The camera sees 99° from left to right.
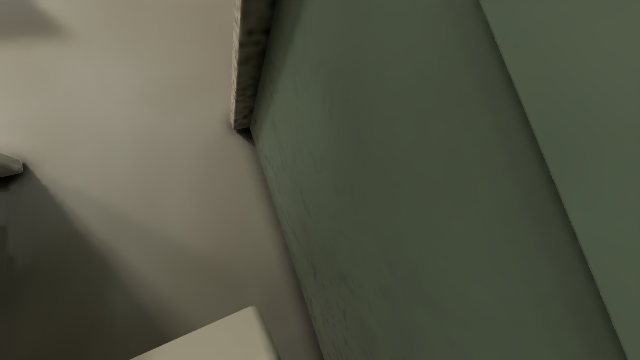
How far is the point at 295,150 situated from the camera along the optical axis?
0.404m

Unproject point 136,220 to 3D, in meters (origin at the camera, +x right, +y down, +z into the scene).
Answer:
(-0.386, 0.085, 0.574)

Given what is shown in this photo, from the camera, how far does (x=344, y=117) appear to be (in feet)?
0.816

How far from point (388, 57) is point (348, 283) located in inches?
11.00

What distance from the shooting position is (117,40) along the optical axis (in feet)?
2.064

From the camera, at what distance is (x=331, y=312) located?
1.540 ft

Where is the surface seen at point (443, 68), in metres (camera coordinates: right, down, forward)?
(0.065, -0.058, 0.143)

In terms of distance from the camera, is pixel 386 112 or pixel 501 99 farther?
pixel 386 112

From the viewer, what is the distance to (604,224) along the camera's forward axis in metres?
0.084

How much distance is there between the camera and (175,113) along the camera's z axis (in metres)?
0.639

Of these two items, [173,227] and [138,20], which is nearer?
[173,227]

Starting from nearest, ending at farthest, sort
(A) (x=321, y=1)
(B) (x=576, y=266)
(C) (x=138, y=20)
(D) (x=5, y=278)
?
(B) (x=576, y=266), (A) (x=321, y=1), (D) (x=5, y=278), (C) (x=138, y=20)

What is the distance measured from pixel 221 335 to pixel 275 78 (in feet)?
1.132

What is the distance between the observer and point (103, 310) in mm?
529

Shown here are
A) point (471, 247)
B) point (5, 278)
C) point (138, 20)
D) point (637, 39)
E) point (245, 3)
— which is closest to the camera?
point (637, 39)

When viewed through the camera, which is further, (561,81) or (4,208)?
(4,208)

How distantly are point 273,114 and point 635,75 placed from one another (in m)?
0.427

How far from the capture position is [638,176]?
2.94 inches

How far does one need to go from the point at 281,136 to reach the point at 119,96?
0.430 meters

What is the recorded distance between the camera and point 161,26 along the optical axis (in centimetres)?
66.7

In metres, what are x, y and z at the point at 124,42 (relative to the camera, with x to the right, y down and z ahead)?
(-0.453, -0.318, 0.633)

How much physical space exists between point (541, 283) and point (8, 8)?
0.968 metres

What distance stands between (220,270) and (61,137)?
0.425 m
